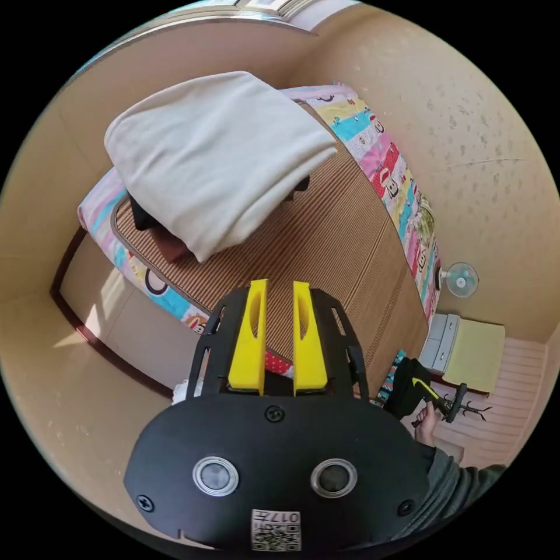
Query: closer to camera: the spot at pixel [187, 260] or the spot at pixel [390, 174]?
Result: The spot at pixel [187, 260]
Query: closer to camera: the spot at pixel [364, 192] or the spot at pixel [202, 208]?
Result: The spot at pixel [202, 208]
Query: closer to camera: the spot at pixel [378, 325] or the spot at pixel [339, 258]?
Result: The spot at pixel [339, 258]
Query: Tell me how far it is between the spot at pixel [390, 174] and the spot at pixel [339, 258]. Answer in mm.
Result: 676 mm
